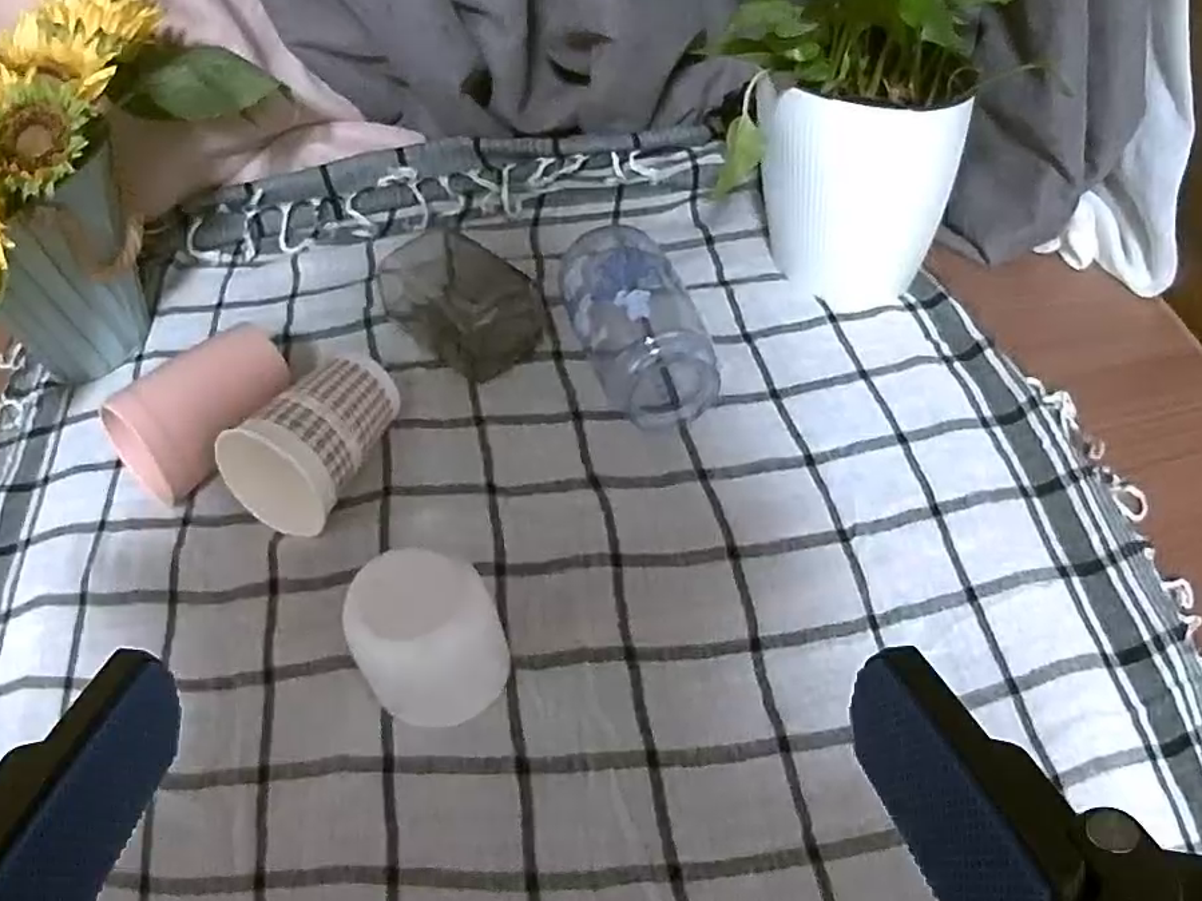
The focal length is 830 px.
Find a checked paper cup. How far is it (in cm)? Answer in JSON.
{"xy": [309, 440], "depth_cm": 40.9}
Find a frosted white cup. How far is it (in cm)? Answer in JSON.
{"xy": [425, 634], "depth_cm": 31.7}
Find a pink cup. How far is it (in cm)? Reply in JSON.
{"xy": [195, 411], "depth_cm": 44.1}
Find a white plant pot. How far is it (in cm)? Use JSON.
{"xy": [864, 197], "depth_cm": 44.5}
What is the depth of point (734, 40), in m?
0.412
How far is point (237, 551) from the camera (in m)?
0.435
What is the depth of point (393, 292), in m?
0.578
